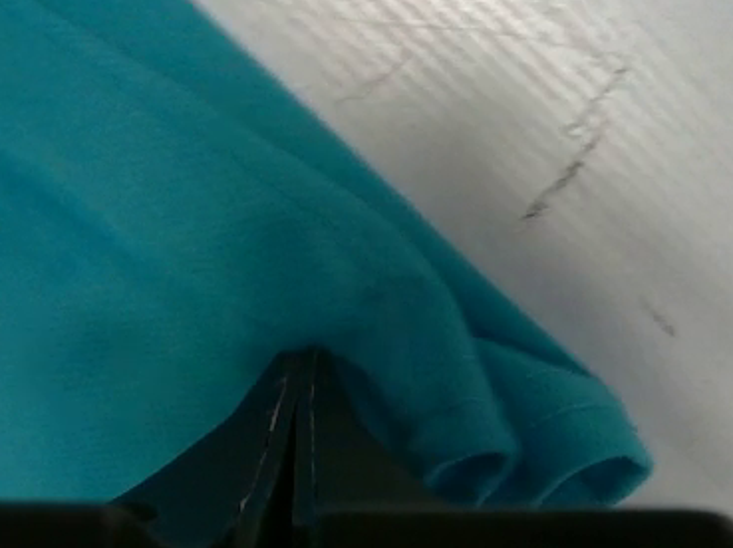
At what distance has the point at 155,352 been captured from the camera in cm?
15.5

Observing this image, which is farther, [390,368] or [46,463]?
[46,463]

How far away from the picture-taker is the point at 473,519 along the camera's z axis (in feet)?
0.109

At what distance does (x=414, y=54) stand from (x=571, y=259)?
0.050m

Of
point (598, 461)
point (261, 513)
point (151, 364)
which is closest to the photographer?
point (261, 513)

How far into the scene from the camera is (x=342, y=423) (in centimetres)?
10.5

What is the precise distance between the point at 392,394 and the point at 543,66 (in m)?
0.068

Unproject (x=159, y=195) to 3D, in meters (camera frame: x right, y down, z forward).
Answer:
(-0.039, -0.015, 0.145)

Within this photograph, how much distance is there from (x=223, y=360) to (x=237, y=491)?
74 mm

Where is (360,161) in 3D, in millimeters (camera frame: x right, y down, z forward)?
(-1, -22, 153)

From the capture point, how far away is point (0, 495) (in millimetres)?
171

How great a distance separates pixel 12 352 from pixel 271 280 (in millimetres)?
60

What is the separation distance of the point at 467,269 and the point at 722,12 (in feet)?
0.215

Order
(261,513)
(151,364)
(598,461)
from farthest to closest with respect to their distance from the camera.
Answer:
1. (151,364)
2. (598,461)
3. (261,513)

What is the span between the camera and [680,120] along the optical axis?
14.8cm

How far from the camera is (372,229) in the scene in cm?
14.4

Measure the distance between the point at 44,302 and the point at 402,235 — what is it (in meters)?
0.074

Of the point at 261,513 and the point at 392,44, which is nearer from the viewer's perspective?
the point at 261,513

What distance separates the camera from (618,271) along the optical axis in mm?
154

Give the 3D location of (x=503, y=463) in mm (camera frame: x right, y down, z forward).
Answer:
(23, 32, 131)

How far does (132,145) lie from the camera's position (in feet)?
0.474

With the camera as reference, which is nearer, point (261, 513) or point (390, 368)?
point (261, 513)

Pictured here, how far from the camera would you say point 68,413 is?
0.161 meters
